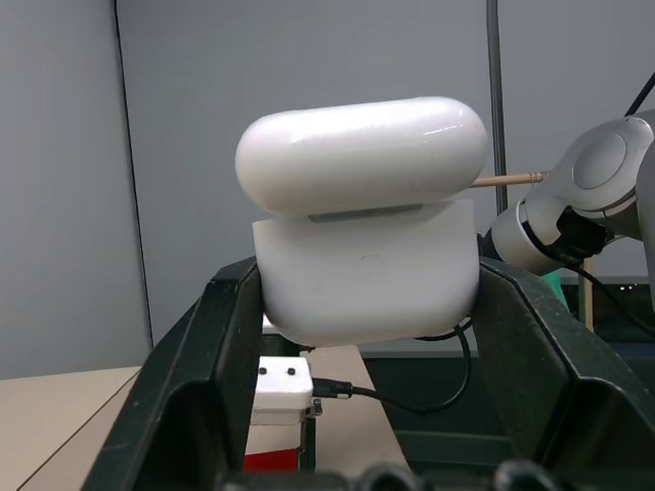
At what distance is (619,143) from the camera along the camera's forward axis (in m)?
0.27

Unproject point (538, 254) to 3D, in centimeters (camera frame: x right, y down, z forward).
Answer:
(17.6, 0.6, 33.3)

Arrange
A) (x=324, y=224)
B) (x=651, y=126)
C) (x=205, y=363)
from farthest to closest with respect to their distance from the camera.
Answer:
(x=651, y=126)
(x=324, y=224)
(x=205, y=363)

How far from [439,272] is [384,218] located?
0.02 m

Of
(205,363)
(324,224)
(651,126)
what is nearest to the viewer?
(205,363)

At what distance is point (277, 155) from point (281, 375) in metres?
0.21

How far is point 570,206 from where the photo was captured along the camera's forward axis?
30.3 centimetres

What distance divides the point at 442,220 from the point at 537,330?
1.22 inches

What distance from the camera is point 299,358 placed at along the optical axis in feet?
0.93

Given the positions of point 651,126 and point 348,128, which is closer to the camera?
point 348,128

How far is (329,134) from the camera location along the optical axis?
0.247 ft

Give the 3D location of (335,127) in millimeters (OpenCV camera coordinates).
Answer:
(1, -23, 76)

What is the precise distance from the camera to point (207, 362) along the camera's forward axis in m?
0.06

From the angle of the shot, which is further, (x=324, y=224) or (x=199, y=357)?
(x=324, y=224)

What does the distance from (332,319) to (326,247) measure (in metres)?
0.02

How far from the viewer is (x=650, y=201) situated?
0.24 meters

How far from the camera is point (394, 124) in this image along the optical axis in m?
0.07

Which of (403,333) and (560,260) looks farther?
(560,260)

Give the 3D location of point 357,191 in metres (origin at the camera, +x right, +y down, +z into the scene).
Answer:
(0.006, -0.011, 0.078)

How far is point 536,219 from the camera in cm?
33.1

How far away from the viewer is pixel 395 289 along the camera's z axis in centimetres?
8.8

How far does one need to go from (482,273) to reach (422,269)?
0.02 m

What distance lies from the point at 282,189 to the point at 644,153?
0.906 feet
